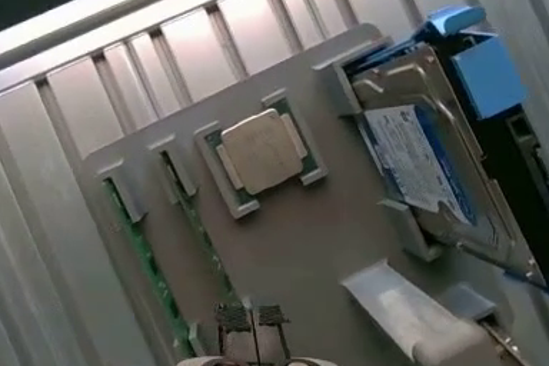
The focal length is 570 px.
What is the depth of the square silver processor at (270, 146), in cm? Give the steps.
Real size ~ 5.0 cm
Opposite edges: (224, 169), (298, 134)
Size in the image = sqrt((298 - 224)**2 + (169 - 134)**2) = 82 px
Depth = focal length * real size / size in the image = 570 * 5.0 / 82 = 34.8 cm
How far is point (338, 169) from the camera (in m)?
0.357
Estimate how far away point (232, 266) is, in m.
0.352
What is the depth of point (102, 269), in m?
0.356
